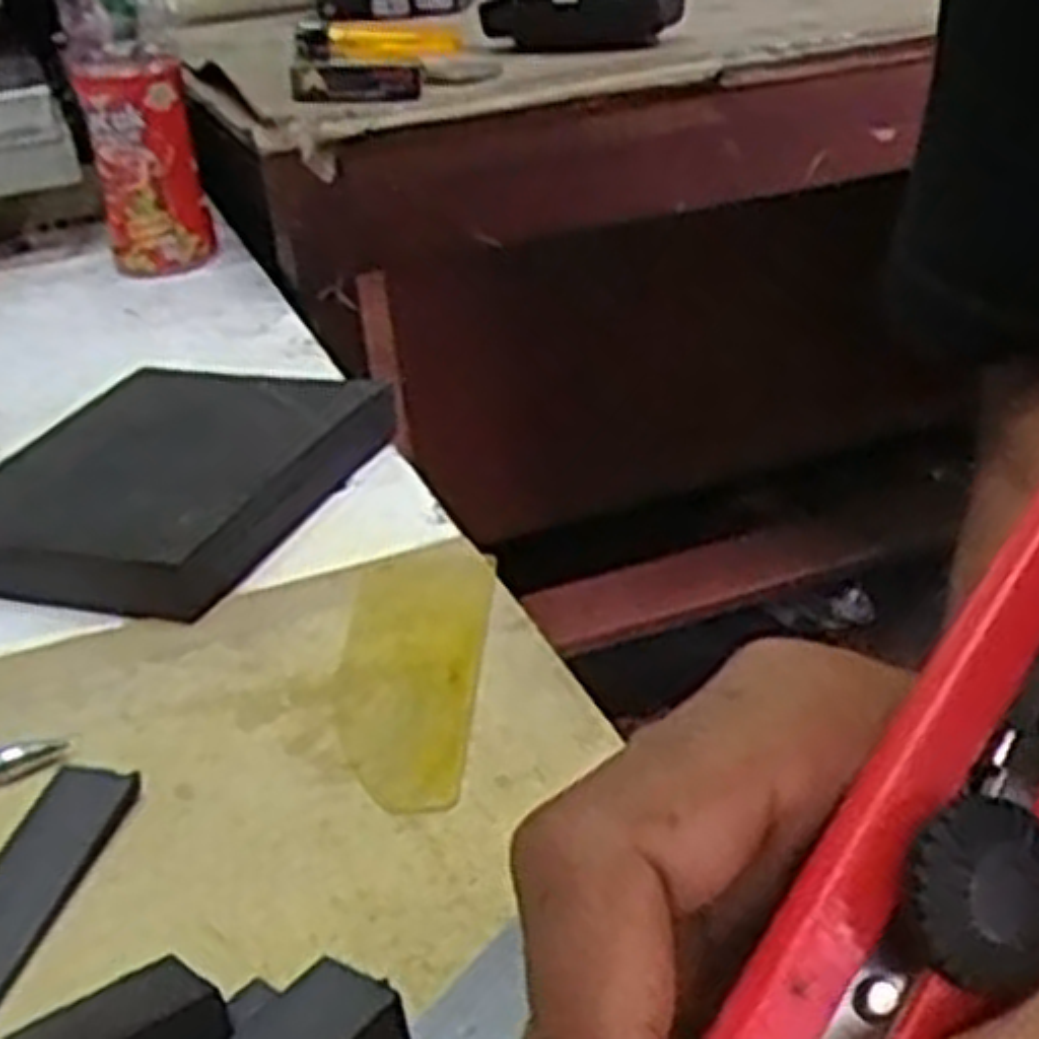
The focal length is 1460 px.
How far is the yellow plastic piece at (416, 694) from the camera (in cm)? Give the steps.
Edge pixels: (439, 545), (393, 814)
True span ≈ 7.7 cm
Apparent span = √((439 − 393)² + (814 − 545)²) = 273 px
Distance = focal length × true span ÷ apparent span = 1460 × 7.7 ÷ 273 = 41.2 cm
